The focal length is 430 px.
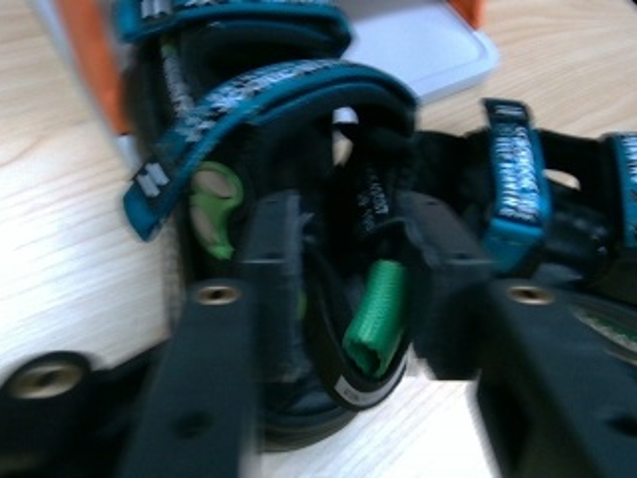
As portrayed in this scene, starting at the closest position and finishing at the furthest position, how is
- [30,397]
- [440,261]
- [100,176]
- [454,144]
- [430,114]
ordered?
[30,397] < [440,261] < [100,176] < [454,144] < [430,114]

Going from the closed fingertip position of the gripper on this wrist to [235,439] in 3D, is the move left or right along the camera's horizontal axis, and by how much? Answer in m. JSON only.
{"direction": "left", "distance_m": 0.019}

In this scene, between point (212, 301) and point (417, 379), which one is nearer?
point (212, 301)

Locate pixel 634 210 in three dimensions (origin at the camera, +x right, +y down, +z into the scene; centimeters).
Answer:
(12.0, -1.1, 16.3)

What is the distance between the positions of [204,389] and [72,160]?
0.15 meters

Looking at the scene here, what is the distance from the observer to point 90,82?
166 mm

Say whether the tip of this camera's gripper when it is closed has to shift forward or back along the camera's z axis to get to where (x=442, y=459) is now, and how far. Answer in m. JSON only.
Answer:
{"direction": "forward", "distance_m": 0.051}

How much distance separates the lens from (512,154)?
0.17 m

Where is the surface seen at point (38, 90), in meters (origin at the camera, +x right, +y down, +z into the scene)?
(-0.119, -0.063, 0.181)

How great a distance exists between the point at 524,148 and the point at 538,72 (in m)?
0.19

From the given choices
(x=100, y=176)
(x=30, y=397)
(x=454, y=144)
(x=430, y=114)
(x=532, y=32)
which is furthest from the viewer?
(x=532, y=32)

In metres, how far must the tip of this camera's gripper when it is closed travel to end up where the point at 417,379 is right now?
0.09

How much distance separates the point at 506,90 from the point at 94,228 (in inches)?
10.46

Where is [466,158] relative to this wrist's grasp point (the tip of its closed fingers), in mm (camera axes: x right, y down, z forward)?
(55, -42, 76)

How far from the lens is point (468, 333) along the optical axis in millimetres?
82

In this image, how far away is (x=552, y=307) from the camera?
0.229 feet

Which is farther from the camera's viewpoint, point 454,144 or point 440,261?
point 454,144

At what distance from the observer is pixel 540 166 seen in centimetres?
16.4

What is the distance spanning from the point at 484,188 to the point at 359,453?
0.362 ft

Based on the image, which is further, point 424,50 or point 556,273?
point 424,50

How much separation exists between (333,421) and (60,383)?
0.10 meters

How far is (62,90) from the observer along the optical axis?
185mm

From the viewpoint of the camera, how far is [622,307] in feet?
0.61

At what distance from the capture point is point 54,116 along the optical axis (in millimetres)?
178

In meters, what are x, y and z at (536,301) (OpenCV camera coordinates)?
(0.036, 0.010, 0.071)

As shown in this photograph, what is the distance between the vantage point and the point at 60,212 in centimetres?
16.1

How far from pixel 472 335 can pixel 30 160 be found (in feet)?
0.57
